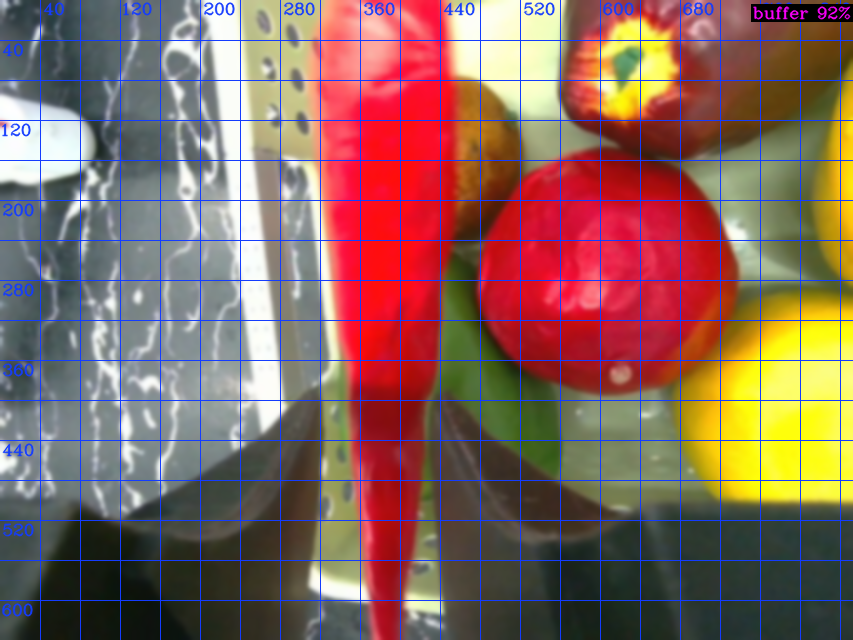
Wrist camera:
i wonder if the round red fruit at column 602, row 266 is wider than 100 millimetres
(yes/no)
No.

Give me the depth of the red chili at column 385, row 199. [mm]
127 millimetres.

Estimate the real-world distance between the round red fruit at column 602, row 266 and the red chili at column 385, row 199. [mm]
60 millimetres.

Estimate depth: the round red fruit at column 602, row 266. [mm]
147 millimetres.

